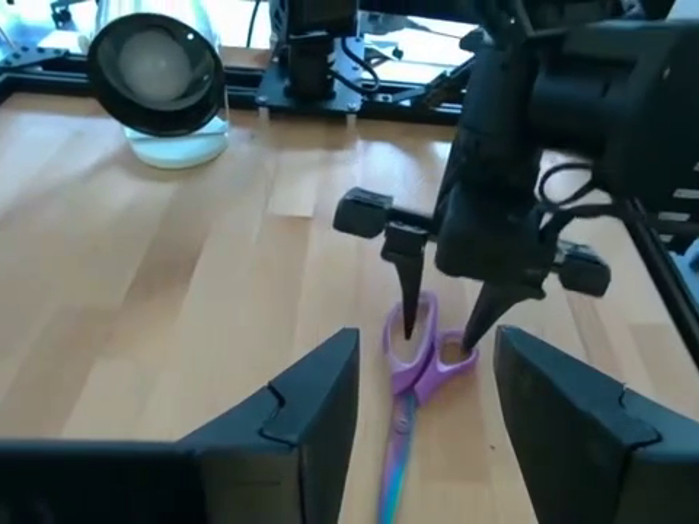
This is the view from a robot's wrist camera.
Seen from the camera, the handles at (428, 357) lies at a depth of 36 cm.
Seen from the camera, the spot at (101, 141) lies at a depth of 54 cm.
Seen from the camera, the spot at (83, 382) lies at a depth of 34 cm.
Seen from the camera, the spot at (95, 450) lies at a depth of 4 cm.
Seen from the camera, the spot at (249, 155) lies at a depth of 54 cm.
